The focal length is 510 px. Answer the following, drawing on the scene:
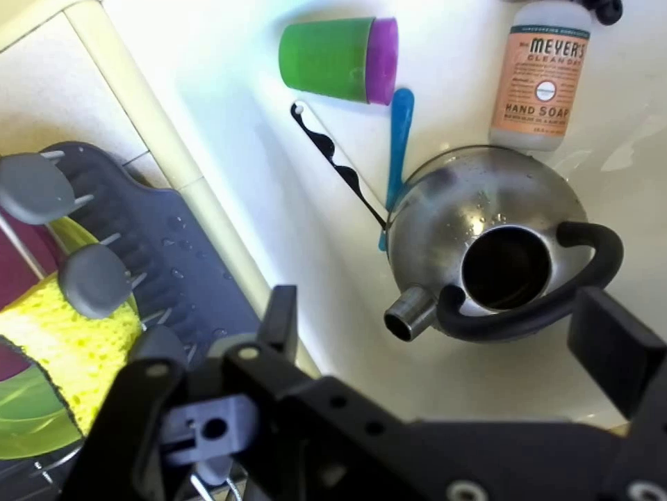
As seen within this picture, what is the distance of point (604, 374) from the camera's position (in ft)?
0.46

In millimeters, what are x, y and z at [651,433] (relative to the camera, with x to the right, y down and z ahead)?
(52, 30, 83)

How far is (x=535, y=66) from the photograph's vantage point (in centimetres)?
45.3

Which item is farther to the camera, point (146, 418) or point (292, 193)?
point (292, 193)

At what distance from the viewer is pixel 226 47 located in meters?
0.47

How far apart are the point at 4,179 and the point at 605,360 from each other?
281mm

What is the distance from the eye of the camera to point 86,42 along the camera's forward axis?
37.4cm

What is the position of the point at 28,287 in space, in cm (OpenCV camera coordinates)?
(-20.2, 2.4, 33.9)

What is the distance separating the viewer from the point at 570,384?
459mm

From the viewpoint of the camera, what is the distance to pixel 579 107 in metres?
0.49

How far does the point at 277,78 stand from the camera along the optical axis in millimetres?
501

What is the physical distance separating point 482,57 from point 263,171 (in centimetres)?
23.6

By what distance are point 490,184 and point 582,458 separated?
387 millimetres

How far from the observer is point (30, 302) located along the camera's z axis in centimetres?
24.1

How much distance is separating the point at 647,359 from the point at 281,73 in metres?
0.42

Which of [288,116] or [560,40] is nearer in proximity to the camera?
[560,40]

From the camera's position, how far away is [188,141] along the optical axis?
15.80 inches

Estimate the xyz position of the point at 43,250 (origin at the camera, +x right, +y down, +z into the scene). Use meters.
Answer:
(-0.174, 0.000, 0.307)

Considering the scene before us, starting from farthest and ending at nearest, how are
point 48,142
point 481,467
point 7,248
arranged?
point 48,142, point 7,248, point 481,467

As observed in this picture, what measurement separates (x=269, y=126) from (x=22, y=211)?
27.8 cm

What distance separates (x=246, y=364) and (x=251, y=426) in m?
0.02

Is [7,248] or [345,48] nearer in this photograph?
[7,248]

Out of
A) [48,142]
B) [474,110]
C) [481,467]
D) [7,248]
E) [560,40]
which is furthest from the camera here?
[474,110]
